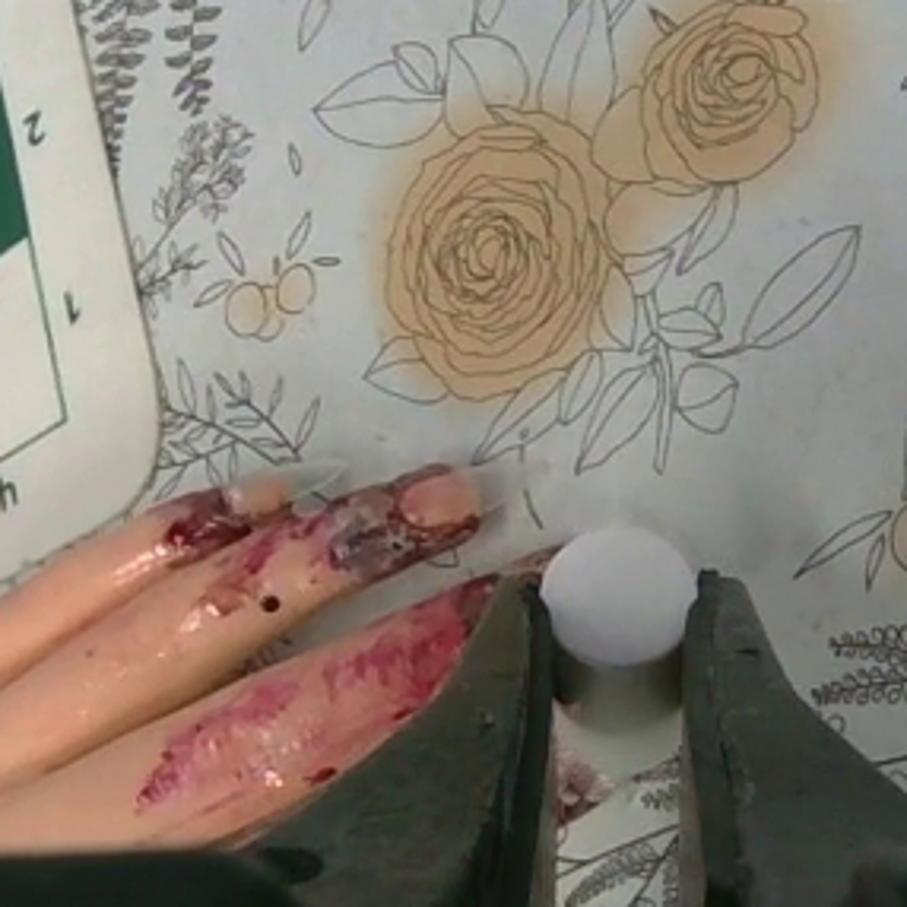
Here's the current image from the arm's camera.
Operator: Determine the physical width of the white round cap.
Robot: I'd say 0.6 in.
